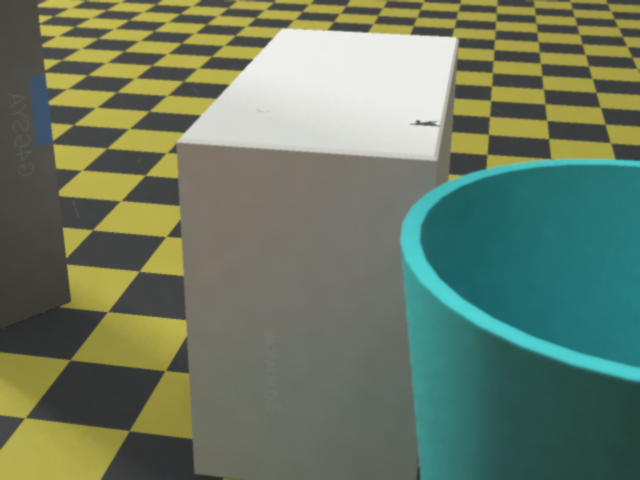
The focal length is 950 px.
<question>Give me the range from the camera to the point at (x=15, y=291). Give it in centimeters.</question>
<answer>30.7 cm</answer>
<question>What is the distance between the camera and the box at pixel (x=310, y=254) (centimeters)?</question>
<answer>21.1 cm</answer>
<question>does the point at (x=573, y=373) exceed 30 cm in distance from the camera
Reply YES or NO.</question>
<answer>NO</answer>
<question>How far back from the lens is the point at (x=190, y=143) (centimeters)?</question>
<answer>20.5 cm</answer>
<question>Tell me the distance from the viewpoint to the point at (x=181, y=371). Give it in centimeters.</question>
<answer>28.8 cm</answer>
